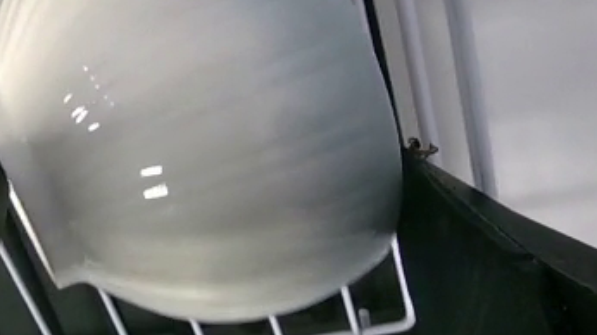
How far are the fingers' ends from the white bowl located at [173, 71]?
about 3.3 centimetres

